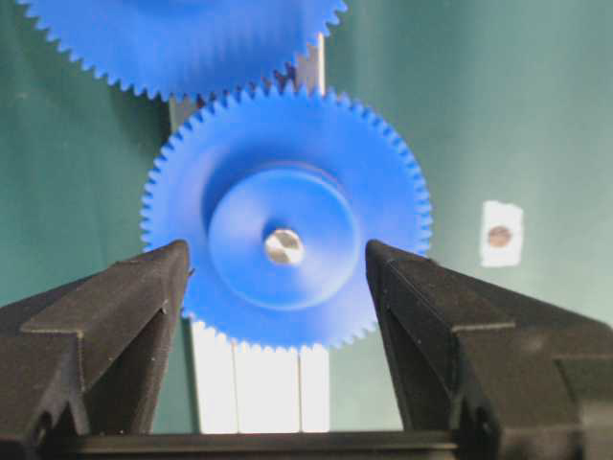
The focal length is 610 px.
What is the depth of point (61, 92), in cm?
26.5
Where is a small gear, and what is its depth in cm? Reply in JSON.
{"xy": [278, 184], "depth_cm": 19.5}
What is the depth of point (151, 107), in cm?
26.7
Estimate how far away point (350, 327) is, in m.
0.219
